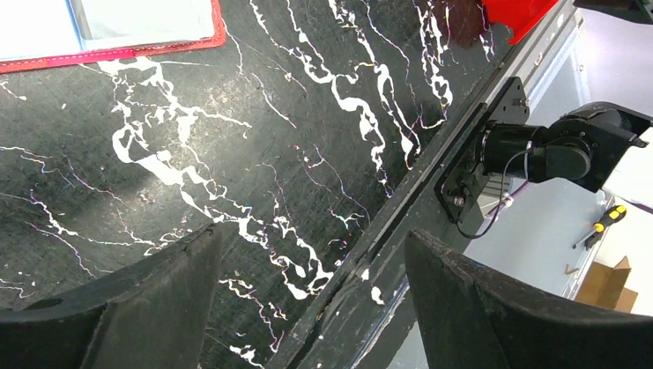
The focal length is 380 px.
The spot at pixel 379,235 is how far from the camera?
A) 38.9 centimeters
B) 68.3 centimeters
A) 38.9 centimeters

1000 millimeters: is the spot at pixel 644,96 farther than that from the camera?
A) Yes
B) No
B) No

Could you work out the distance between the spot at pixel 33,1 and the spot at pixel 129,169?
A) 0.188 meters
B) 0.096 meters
B) 0.096 meters

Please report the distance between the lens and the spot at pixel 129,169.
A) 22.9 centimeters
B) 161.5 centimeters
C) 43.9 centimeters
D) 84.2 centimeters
A) 22.9 centimeters

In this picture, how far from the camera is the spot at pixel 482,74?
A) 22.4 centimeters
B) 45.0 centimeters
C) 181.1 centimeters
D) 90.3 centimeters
B) 45.0 centimeters

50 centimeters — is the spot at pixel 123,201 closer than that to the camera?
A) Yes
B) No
A) Yes

